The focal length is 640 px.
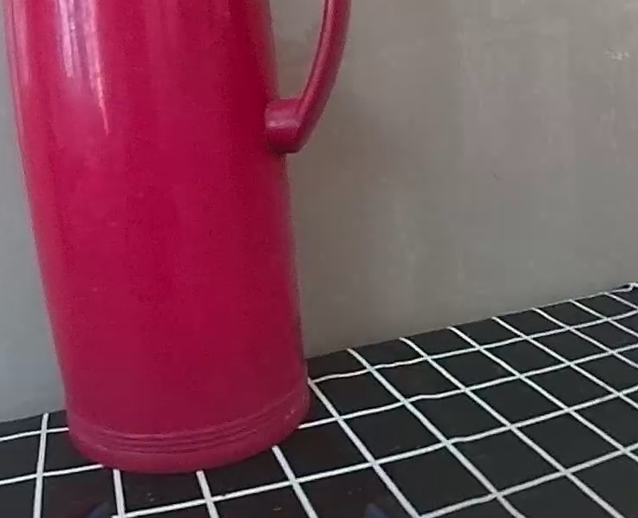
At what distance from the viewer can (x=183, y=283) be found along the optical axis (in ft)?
0.900

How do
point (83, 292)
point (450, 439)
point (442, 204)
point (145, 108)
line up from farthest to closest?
point (442, 204) → point (450, 439) → point (83, 292) → point (145, 108)

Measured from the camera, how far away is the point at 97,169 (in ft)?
0.863

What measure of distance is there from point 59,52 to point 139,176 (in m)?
0.067

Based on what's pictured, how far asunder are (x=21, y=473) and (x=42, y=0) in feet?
0.737

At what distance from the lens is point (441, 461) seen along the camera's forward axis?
0.920 feet

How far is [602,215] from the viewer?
504mm

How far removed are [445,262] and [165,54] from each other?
0.266 meters

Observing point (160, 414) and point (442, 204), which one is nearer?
point (160, 414)

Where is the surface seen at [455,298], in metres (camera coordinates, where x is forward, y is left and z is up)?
(0.464, -0.100, -0.027)

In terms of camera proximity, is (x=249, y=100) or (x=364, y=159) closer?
(x=249, y=100)

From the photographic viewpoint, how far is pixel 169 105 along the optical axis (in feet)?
0.850

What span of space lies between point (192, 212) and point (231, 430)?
101 millimetres

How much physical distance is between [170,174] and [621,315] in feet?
1.142

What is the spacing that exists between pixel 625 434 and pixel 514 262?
0.204 meters

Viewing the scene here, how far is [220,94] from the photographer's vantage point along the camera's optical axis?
267 millimetres

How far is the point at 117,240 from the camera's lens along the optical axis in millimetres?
269

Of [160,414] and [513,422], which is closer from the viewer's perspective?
[160,414]

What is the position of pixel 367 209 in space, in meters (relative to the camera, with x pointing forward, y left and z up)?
(0.427, -0.032, 0.033)

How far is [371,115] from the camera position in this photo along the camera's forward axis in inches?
16.36

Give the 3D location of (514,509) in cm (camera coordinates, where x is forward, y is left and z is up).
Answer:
(24.1, -8.2, -9.9)

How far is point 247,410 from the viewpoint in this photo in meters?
0.292

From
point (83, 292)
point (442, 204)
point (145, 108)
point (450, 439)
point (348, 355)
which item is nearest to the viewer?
point (145, 108)
